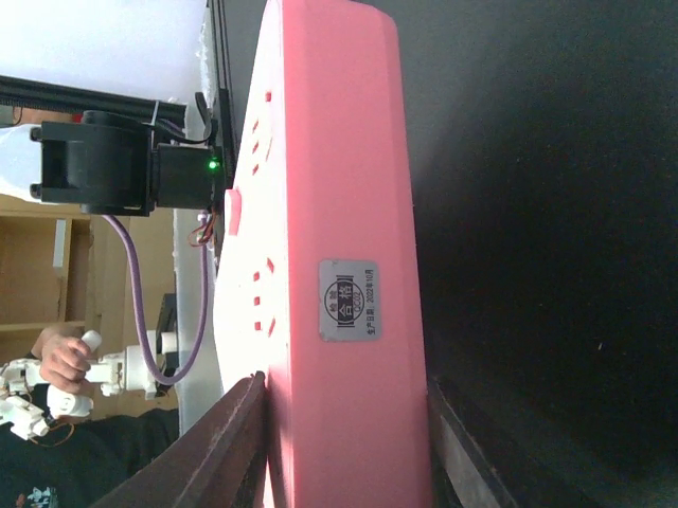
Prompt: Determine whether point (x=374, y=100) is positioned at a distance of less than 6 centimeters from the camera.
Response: No.

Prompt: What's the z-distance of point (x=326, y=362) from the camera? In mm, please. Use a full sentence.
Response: The distance between the lens and point (x=326, y=362) is 79 millimeters.

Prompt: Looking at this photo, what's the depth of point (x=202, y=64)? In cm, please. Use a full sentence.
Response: In this image, the depth of point (x=202, y=64) is roughly 60.0 centimeters.

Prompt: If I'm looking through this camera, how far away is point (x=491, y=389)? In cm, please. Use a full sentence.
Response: Looking through the camera, point (x=491, y=389) is about 11.9 centimeters away.

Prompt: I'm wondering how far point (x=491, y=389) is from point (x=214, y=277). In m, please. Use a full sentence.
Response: The Euclidean distance from point (x=214, y=277) to point (x=491, y=389) measures 0.402 meters.

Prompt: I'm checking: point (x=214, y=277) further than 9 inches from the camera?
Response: Yes.

